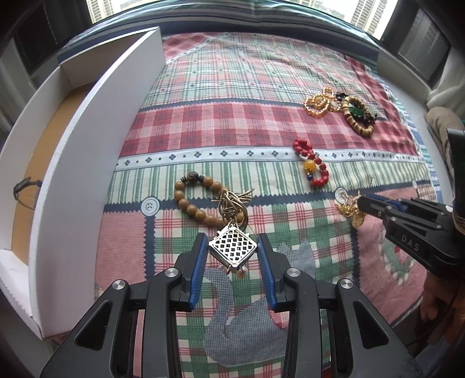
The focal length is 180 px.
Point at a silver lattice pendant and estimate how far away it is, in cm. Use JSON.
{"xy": [233, 247], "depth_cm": 11.2}
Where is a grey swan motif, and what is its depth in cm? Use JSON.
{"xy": [252, 338], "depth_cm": 14.2}
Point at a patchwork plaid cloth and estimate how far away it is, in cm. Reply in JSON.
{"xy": [223, 113], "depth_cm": 24.4}
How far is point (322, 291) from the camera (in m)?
0.06
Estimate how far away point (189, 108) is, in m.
0.25
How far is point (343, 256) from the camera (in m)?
0.18
